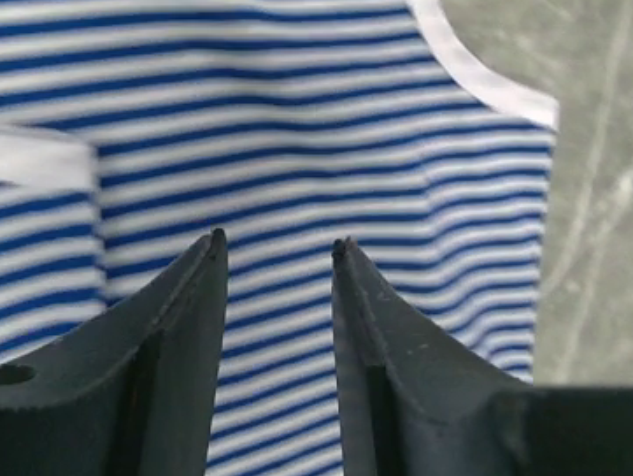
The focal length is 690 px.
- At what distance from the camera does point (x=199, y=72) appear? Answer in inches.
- The depth is 8.6 in.
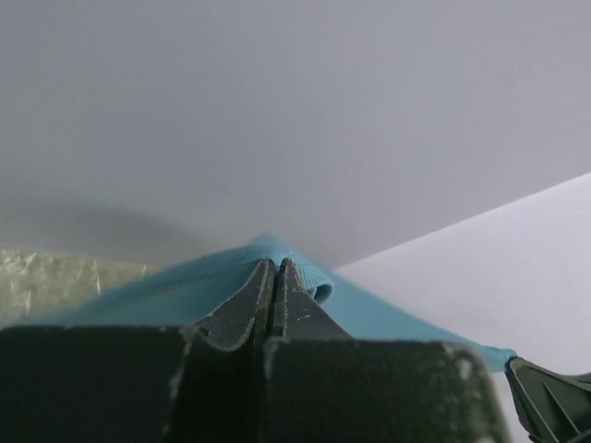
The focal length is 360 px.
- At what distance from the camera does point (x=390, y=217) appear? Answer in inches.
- The depth is 28.2 in.
